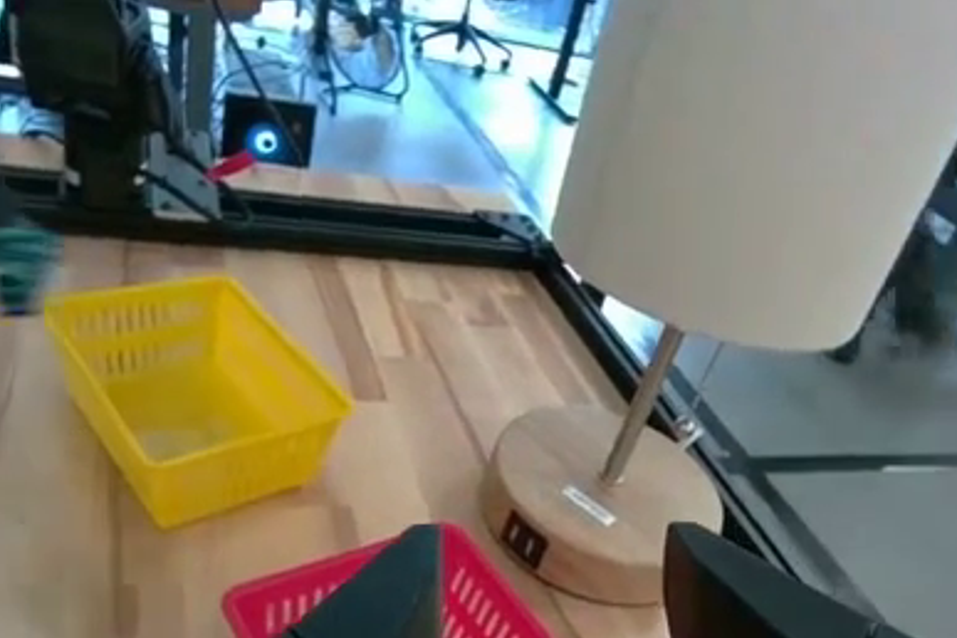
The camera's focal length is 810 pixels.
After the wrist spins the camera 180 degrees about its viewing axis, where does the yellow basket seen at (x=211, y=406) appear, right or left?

right

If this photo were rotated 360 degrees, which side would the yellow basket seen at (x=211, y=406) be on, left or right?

left

